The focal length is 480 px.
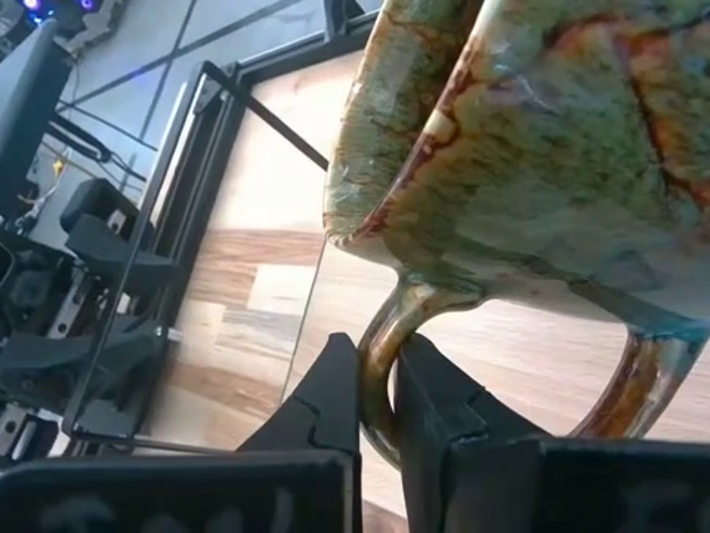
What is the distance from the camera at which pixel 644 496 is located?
3.8 cm

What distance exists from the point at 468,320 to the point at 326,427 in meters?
0.25

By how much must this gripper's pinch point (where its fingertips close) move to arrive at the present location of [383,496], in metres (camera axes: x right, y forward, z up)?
(0.014, 0.156, -0.108)

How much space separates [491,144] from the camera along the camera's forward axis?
73 millimetres

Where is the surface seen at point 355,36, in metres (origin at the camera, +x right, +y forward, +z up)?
(0.000, 0.465, 0.223)

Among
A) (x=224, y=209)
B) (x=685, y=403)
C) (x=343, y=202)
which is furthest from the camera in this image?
(x=224, y=209)

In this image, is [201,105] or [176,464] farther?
[201,105]

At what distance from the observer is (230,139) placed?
0.55 m

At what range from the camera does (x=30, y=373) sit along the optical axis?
23.3cm

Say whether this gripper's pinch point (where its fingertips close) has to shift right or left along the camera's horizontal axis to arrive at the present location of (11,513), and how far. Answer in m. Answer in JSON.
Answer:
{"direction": "left", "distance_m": 0.028}

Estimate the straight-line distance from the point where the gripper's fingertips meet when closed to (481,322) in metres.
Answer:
0.20

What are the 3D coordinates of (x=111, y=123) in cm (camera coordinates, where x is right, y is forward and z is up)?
(-170.9, 323.7, 100.3)

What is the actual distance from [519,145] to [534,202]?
10mm

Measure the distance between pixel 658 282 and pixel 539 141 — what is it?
1.41 inches

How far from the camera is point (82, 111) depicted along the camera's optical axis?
3670 millimetres

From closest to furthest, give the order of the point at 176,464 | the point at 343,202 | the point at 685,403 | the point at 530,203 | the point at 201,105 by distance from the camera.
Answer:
the point at 176,464, the point at 530,203, the point at 343,202, the point at 685,403, the point at 201,105

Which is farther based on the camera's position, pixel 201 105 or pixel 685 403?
pixel 201 105

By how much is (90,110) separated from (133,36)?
2.162 ft

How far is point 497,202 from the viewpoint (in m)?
0.08

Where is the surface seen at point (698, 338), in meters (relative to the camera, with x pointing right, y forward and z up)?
(0.065, 0.096, -0.014)

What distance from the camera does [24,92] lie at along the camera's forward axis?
2.326 ft

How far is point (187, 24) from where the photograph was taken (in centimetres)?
308.7

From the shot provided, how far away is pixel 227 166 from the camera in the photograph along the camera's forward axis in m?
0.54

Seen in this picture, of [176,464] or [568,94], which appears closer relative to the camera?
[176,464]

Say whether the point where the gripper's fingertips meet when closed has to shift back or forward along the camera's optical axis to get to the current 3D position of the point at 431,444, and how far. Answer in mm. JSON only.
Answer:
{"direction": "back", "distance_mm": 37}

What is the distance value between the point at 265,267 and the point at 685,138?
0.39 m

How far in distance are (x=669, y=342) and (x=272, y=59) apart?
530mm
